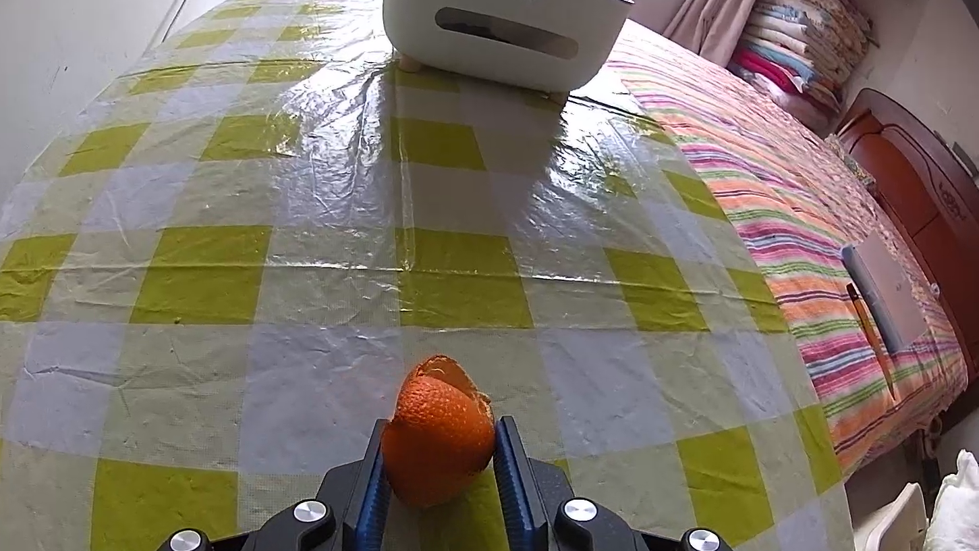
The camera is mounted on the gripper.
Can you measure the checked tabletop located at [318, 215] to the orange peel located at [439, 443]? Straight line: 13 cm.
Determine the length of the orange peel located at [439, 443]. It's about 4 cm long.
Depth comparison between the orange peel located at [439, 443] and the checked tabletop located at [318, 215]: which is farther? The checked tabletop is more distant.
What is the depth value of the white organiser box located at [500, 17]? 24 cm.
